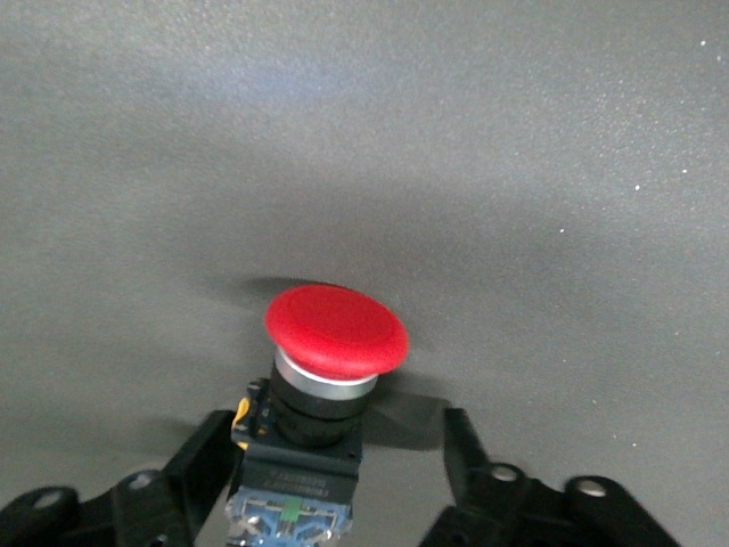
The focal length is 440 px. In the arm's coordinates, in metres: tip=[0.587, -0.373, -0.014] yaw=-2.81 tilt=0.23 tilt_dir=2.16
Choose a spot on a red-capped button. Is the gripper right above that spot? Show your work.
Red-capped button: pixel (340, 335)
Spot straight below the gripper: (340, 445)
Error right in the picture ≈ 0.002 m
Error up in the picture ≈ 0.062 m
Picture right, in the arm's axes = (cos(yaw), sin(yaw)) = (cos(-2.81), sin(-2.81)) = (-0.946, -0.326)
Picture up, in the arm's axes = (-sin(yaw), cos(yaw)) = (0.326, -0.946)
Move = error right * picture right + error up * picture up = 0.002 * (-0.946, -0.326) + 0.062 * (0.326, -0.946) = (0.018, -0.059) m
Target = tip + move = (0.587, -0.373) + (0.018, -0.059) = (0.605, -0.432) m
Distance to move = sqrt(0.018^2 + (-0.059)^2) = 0.062 m
Lined up (within 0.02 m)? 0.062 >= 0.02, so no
